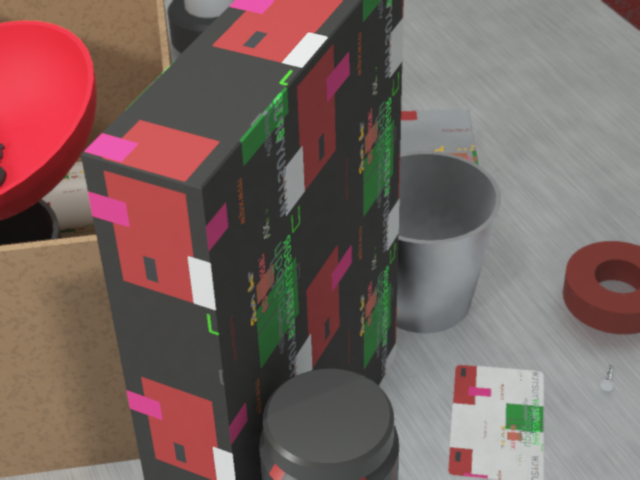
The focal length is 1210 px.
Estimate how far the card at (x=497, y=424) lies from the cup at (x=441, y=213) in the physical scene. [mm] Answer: 150 millimetres
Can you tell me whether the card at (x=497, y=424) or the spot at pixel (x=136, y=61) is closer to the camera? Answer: the card at (x=497, y=424)
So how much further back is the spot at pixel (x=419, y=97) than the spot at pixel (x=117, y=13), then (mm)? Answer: 128 millimetres
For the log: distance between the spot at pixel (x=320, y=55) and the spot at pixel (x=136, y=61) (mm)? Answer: 387 millimetres
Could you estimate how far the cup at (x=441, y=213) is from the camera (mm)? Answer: 796 millimetres
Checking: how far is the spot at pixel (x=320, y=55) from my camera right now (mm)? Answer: 516 millimetres
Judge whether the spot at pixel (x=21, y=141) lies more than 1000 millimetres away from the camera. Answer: no
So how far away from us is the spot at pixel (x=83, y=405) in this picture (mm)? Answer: 671 millimetres
